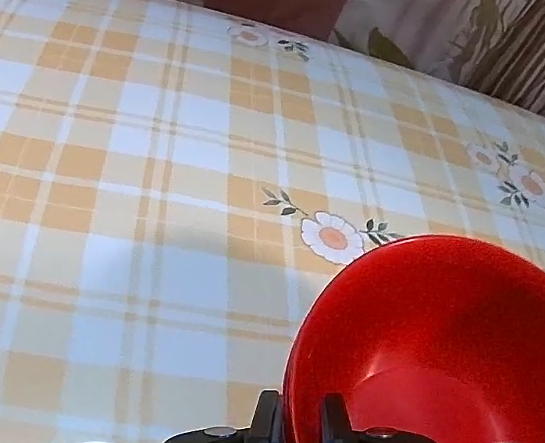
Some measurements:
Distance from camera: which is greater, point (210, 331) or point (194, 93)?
point (194, 93)
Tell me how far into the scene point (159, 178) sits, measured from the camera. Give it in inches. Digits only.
9.9
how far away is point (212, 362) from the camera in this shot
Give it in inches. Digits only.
7.9
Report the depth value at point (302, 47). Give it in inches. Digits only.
15.1
